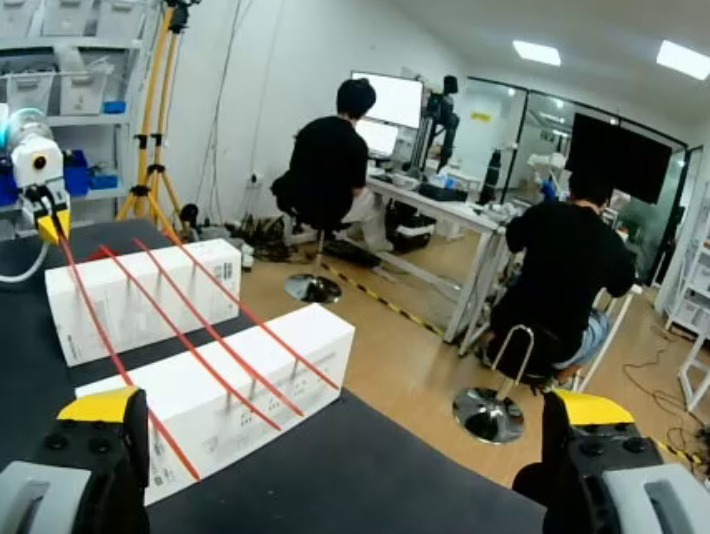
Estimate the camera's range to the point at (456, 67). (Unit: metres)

The point at (456, 67) sits about 4.88 m away.

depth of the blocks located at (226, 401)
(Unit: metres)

Around 0.26 m.

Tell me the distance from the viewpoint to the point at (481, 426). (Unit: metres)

1.38 m from the camera.

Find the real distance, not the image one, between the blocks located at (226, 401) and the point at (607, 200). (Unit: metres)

My estimate is 1.54 m.

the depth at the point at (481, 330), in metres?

Roughly 2.08 m.

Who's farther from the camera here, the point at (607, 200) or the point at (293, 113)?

The farther one is the point at (293, 113).

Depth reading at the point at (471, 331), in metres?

Around 1.91 m.

